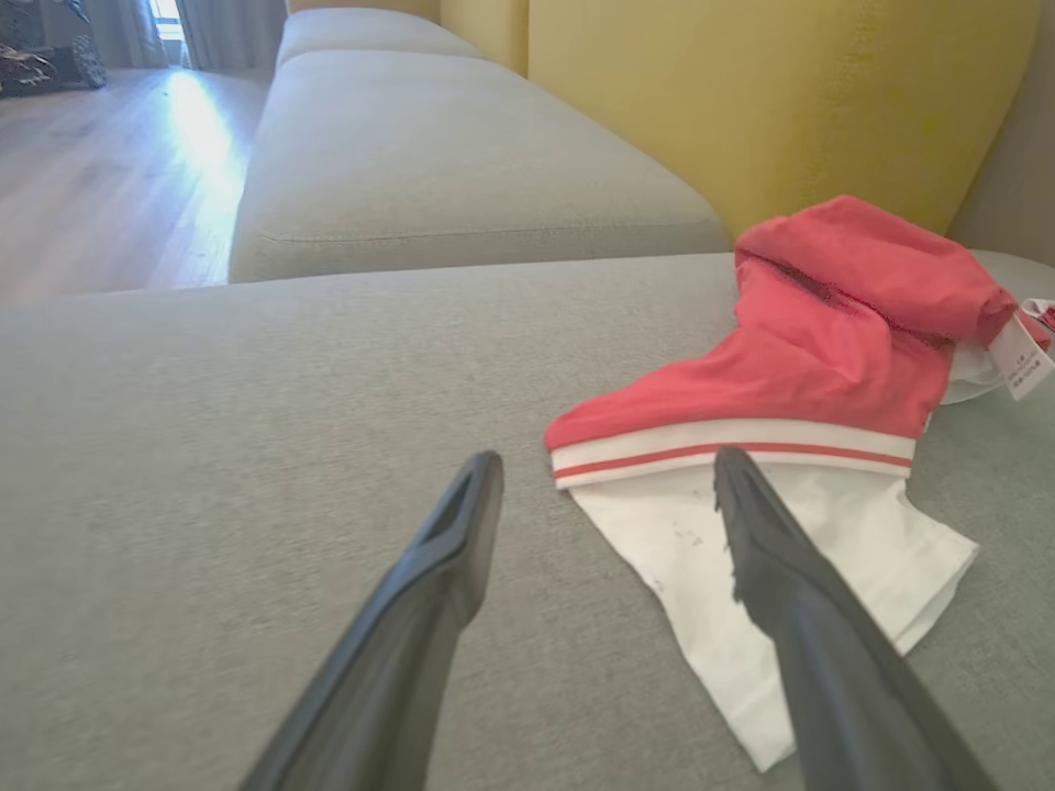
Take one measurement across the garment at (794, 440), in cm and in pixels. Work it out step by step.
Real size ~ 13.5 cm
Opposite edges: (709, 352), (951, 600)
Size in pixels = sqrt((951 - 709)**2 + (600 - 352)**2) = 347 px
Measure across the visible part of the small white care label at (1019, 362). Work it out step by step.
Real size ~ 2.8 cm
Opposite edges: (998, 335), (1037, 385)
Size in pixels = sqrt((1037 - 998)**2 + (385 - 335)**2) = 63 px
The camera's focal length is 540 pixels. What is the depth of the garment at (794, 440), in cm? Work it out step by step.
Distance = focal length * real size / size in pixels = 540 * 13.5 / 347 = 21.0 cm
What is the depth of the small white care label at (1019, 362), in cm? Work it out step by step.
Distance = focal length * real size / size in pixels = 540 * 2.8 / 63 = 24.0 cm
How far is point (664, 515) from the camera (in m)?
0.21
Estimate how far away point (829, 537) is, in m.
0.21
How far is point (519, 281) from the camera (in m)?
0.38
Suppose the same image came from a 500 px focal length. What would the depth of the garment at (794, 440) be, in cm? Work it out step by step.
Distance = focal length * real size / size in pixels = 500 * 13.5 / 347 = 19.5 cm
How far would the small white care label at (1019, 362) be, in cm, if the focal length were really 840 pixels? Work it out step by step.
Distance = focal length * real size / size in pixels = 840 * 2.8 / 63 = 37.3 cm
